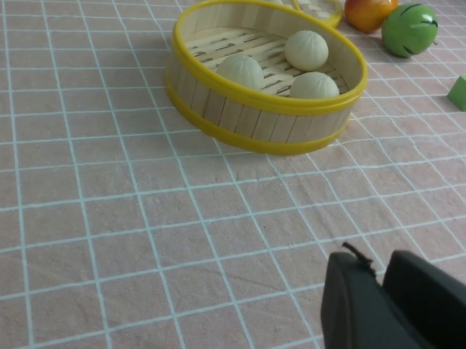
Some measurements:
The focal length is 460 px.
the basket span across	201 mm.
